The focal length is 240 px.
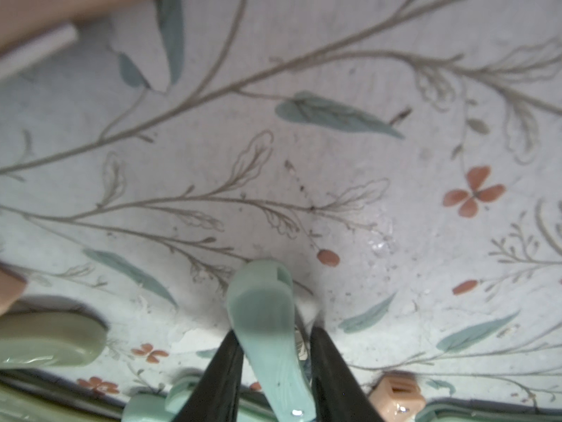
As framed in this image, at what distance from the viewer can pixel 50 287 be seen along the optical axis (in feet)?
0.274

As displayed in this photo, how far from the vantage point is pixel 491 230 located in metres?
0.067

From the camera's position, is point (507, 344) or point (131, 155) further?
point (507, 344)

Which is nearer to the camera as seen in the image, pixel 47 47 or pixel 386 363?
pixel 47 47

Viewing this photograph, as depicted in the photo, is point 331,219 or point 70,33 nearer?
point 70,33

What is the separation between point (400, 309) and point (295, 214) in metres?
0.055

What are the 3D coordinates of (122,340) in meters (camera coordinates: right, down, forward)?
(-0.066, 0.051, 0.100)

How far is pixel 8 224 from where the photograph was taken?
0.229 ft

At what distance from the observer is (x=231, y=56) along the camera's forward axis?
0.156 ft

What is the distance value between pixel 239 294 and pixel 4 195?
0.228 feet

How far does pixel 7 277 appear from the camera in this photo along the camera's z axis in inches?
3.07

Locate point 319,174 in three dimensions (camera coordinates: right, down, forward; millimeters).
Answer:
(10, -9, 60)

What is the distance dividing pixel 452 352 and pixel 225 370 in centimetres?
9.4

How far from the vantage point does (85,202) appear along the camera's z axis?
6.5cm

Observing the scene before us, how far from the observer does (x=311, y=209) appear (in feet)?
0.216

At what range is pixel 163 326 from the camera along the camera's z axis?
3.73 inches

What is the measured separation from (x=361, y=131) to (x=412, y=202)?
24mm
